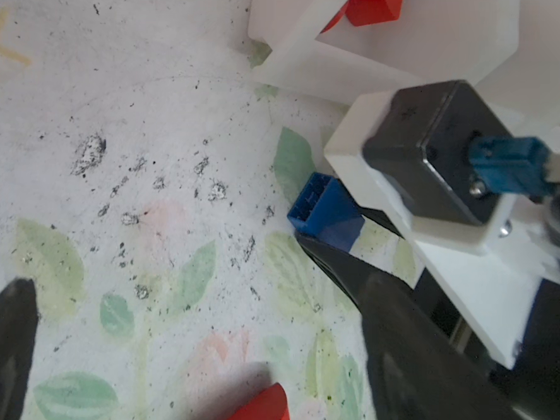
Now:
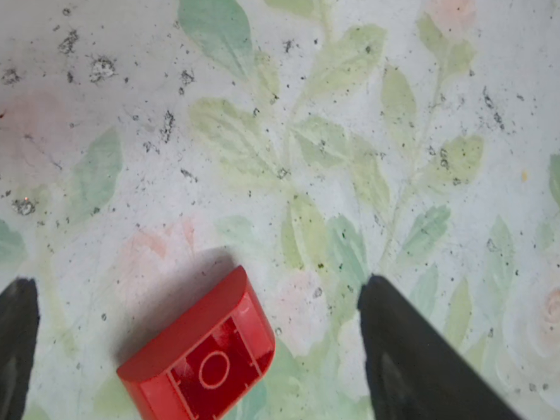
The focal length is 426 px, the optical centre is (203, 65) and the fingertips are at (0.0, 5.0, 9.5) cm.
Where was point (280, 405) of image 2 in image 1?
out of view
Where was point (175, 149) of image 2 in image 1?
[250, 268]
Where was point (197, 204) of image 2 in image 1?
[255, 320]
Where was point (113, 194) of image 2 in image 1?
[202, 296]
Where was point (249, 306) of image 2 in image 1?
out of view
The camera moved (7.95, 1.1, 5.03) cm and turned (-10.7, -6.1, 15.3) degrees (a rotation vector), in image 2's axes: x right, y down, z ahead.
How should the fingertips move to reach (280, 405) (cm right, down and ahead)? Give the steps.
Same point in image 1: out of view, so can't triangulate
Depth ≈ 19.7 cm
Right of the camera ≈ 3.6 cm
Down from the camera ≈ 14.8 cm
From the fingertips = (right, down, depth) − fingertips = (3.6, 14.8, 19.7) − (0.0, 5.0, 9.5) = (3.6, 9.8, 10.2) cm
Between the fingers? no
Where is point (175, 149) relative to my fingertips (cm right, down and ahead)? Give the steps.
Same point in image 1: (250, 268)
Lens distortion: small
Corrected for the turn = (250, 268) rotated by (10.7, 6.1, -15.3) degrees = (332, 157)
Shift in x = 332 − 175 = 157 px
Pixels from centre = 332 − 203 = 129 px
Depth = (focal length × move right − pixels from centre × move ahead) ÷ shift = (426 × 7.95 − 129 × 5.03) ÷ 157 = (3386.7 − 648.87) ÷ 157 = 2737.83 ÷ 157 = 17.4 cm
Right of the camera ≈ -1.2 cm
Down from the camera ≈ 3.2 cm
From the fingertips = (right, down, depth) − fingertips = (-1.2, 3.2, 17.4) − (0.0, 5.0, 9.5) = (-1.2, -1.8, 7.9) cm
Between the fingers? no
